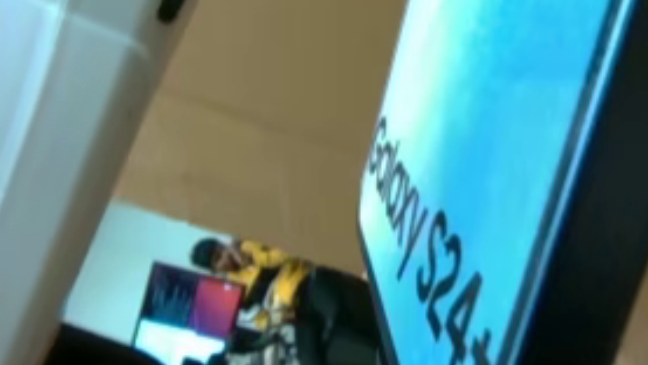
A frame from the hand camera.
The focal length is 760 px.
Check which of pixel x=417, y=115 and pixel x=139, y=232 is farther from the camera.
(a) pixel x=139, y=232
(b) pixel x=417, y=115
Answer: a
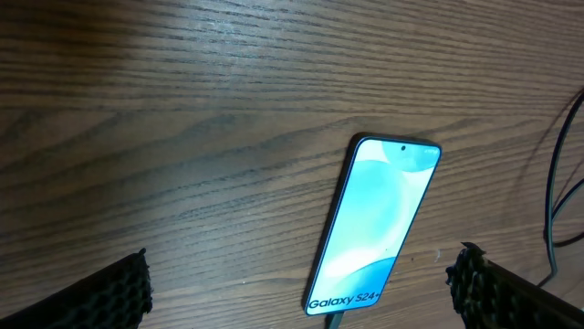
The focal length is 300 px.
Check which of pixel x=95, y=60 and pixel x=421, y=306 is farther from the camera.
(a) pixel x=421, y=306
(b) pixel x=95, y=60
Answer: a
